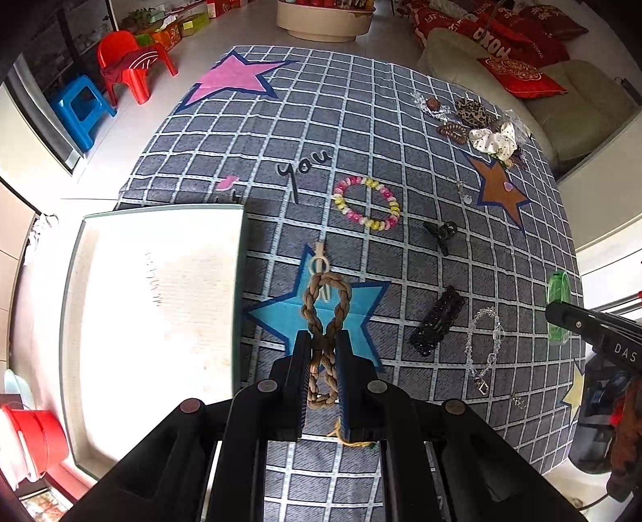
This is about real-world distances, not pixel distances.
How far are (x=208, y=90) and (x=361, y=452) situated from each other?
522 millimetres

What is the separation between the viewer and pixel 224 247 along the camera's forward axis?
223 mm

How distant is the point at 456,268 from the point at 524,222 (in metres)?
0.186

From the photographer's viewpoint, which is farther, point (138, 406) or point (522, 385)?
point (522, 385)

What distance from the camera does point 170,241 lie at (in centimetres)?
21.9

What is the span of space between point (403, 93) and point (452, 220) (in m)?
0.265

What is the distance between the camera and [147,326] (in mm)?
189

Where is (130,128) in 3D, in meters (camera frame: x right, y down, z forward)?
(-1.065, -0.765, 0.961)

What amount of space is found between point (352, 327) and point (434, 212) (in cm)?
16.3

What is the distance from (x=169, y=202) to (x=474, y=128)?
48.2 centimetres

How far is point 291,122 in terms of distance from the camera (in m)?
0.294

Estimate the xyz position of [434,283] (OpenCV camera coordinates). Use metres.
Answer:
(0.117, 0.022, 0.240)

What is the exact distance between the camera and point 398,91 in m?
0.355

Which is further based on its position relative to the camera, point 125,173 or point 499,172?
point 125,173

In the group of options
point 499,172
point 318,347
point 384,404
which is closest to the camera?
point 384,404

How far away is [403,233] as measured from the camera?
0.252m

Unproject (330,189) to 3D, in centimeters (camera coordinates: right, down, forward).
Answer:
(1.0, -7.7, 26.2)

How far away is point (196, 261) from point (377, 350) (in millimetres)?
186

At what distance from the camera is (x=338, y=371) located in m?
0.086

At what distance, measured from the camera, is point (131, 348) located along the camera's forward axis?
0.586 ft

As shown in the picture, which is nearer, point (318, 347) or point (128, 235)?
point (318, 347)

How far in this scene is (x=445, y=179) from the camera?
292 mm

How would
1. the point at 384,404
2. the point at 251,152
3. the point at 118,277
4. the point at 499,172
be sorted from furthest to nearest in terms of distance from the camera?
the point at 499,172 > the point at 251,152 > the point at 118,277 > the point at 384,404
